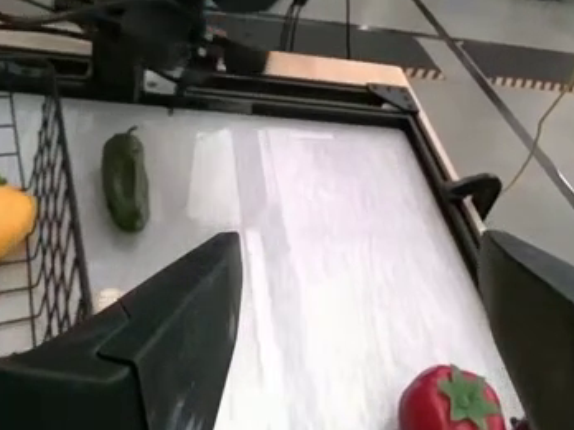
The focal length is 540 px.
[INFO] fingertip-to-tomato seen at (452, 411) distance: 0.277 m
